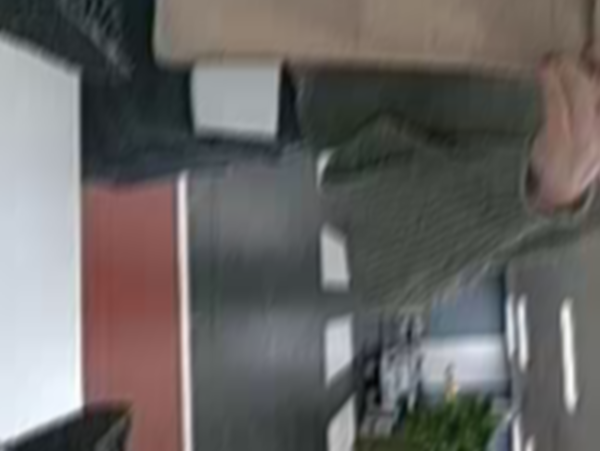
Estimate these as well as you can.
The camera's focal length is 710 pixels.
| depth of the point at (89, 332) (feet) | 8 |
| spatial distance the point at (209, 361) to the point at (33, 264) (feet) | 10 |
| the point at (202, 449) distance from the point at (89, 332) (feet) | 4 |
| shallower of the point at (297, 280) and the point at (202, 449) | point at (202, 449) |
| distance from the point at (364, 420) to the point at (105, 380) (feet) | 24 |
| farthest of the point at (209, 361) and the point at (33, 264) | point at (209, 361) |
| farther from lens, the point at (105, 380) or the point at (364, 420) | point at (364, 420) |
